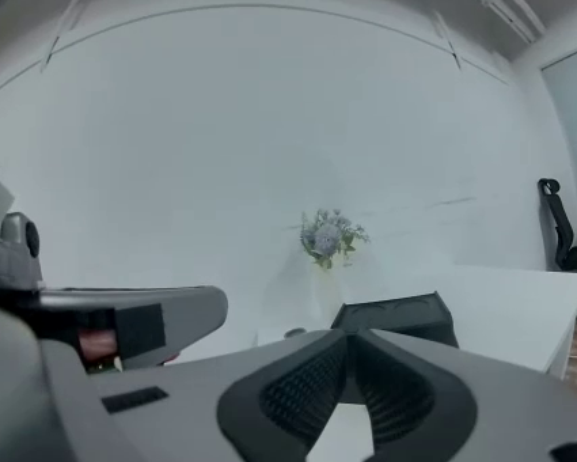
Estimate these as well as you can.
how far is pixel x=322, y=65 from pixel x=475, y=174 in real life
Measure in centimeters. Answer in JSON. Answer: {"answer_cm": 93.9}
Let me know the depth of pixel x=177, y=246. Measure in centimeters. Answer in JSON. Answer: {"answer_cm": 62.6}
How far do you reckon pixel x=177, y=246 is from pixel x=273, y=283 in centimeters? Answer in JSON. Answer: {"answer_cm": 31.3}
is pixel x=374, y=226 more distant from the lens than pixel x=494, y=112
Answer in JSON. Answer: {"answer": false}
Estimate the true distance between pixel x=374, y=226 and pixel x=285, y=332. Measure in centimeters. Answer in JSON. Answer: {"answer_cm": 45.8}
What's the depth of pixel x=322, y=65 in this frame in centimeters? Answer in JSON. Answer: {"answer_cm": 71.0}
Is it pixel x=475, y=174 or pixel x=285, y=332 that's closer to the camera? Answer in JSON. Answer: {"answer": "pixel x=285, y=332"}
